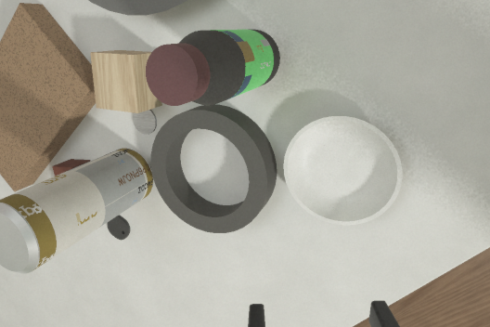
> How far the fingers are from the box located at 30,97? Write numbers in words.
three hundred forty-one millimetres
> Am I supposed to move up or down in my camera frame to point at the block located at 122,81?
up
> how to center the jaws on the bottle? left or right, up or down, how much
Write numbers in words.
thirty-nine millimetres to the left and sixty millimetres up
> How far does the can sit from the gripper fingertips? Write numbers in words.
two hundred seven millimetres
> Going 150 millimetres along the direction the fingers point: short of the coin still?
yes
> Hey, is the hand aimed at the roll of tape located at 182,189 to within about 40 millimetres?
no
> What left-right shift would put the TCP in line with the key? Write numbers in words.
one hundred fifty millimetres to the left
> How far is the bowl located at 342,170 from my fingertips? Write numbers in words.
one hundred seventy-two millimetres
